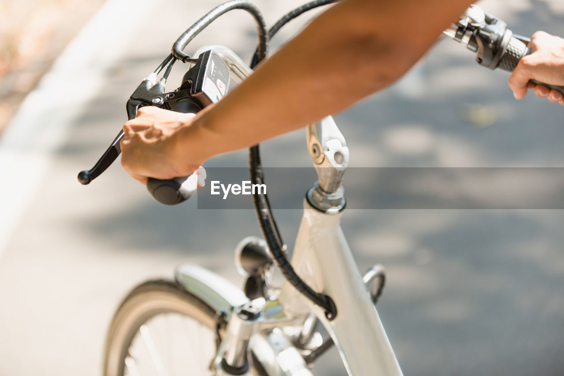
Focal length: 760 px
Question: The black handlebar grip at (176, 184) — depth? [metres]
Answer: 0.736

